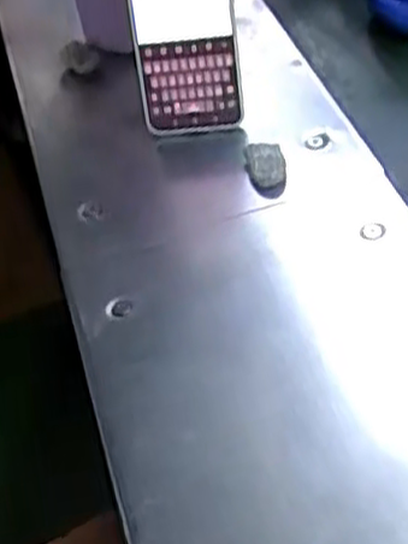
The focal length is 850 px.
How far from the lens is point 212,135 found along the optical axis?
67.2 centimetres

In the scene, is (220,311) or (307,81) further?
(307,81)

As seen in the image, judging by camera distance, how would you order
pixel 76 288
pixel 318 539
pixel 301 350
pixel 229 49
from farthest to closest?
1. pixel 229 49
2. pixel 76 288
3. pixel 301 350
4. pixel 318 539

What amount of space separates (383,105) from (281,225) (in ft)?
0.608

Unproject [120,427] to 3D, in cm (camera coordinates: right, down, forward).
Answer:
(-4.7, 8.9, 48.0)

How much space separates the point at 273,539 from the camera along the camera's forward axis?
1.337ft

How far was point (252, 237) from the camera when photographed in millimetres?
563

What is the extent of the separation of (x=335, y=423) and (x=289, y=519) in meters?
0.069

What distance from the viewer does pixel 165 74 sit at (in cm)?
65.1

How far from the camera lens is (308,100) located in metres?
0.672

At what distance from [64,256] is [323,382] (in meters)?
0.212

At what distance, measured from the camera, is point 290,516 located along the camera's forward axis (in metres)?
0.417

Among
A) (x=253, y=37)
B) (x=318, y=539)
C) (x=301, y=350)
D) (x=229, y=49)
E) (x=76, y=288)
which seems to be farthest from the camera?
(x=253, y=37)

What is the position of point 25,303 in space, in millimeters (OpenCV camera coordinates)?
(-309, 57, 1495)

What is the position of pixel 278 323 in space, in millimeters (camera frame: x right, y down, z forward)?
(44, 31, 503)

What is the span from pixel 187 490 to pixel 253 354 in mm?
94

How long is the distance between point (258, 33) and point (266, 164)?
19.3cm

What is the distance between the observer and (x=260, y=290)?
0.523m

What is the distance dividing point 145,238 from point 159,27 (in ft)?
0.643

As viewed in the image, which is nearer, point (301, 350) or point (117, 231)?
point (301, 350)

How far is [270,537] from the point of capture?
1.342ft

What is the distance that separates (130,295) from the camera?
558 mm
